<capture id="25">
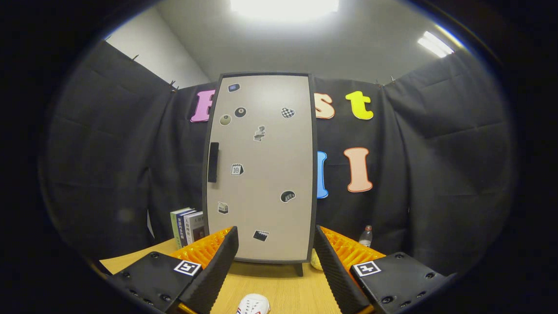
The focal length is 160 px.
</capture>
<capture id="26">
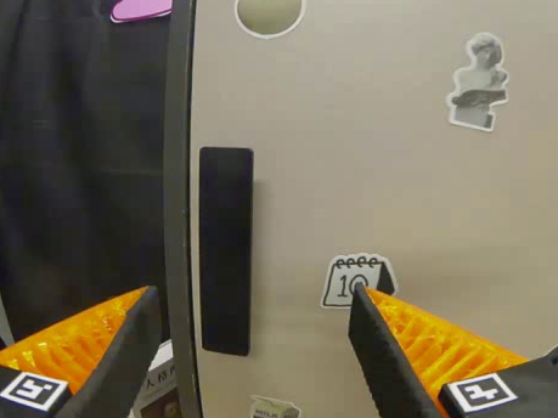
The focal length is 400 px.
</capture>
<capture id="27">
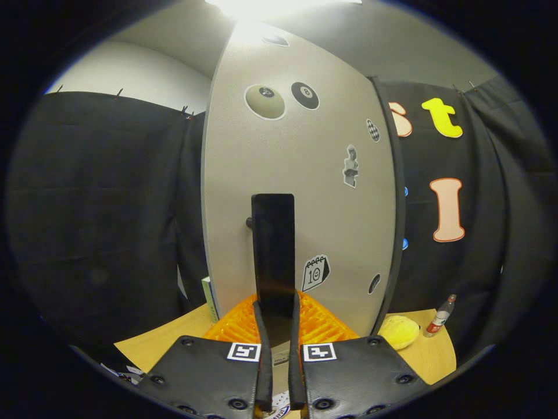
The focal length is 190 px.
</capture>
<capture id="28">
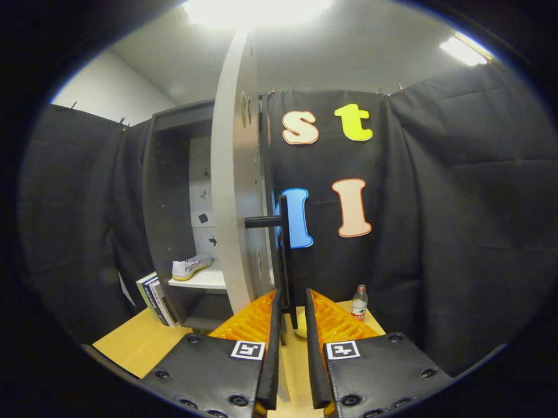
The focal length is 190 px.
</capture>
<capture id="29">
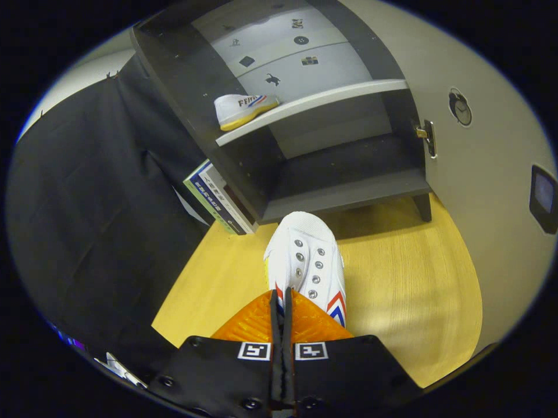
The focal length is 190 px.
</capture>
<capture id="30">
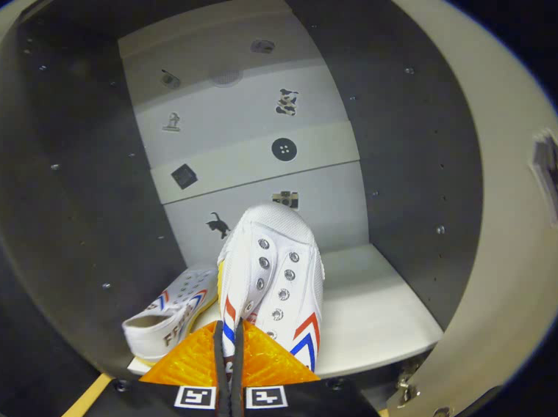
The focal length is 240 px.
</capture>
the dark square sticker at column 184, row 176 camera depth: 39 cm
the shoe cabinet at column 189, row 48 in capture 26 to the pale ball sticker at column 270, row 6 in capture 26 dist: 6 cm
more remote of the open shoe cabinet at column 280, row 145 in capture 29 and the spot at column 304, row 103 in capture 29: the open shoe cabinet at column 280, row 145 in capture 29
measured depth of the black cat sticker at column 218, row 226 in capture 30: 42 cm
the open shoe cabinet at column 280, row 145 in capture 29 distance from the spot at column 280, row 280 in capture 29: 56 cm
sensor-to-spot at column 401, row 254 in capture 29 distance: 31 cm
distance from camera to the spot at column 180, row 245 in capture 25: 55 cm
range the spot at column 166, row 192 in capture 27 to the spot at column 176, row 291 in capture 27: 63 cm
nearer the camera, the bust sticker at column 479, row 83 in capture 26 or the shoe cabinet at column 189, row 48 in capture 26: the bust sticker
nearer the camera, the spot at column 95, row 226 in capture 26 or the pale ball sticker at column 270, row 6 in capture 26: the pale ball sticker at column 270, row 6 in capture 26
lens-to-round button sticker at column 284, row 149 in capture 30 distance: 39 cm
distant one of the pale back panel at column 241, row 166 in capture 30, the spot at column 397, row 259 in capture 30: the pale back panel at column 241, row 166 in capture 30
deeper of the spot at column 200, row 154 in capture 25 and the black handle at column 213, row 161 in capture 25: the spot at column 200, row 154 in capture 25
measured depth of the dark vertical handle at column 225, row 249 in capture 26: 24 cm
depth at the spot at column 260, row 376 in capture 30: 8 cm
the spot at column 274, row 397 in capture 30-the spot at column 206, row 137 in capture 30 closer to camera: the spot at column 274, row 397 in capture 30
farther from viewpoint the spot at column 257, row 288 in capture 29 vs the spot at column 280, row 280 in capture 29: the spot at column 257, row 288 in capture 29
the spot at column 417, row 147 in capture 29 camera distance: 29 cm
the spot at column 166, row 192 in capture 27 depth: 90 cm
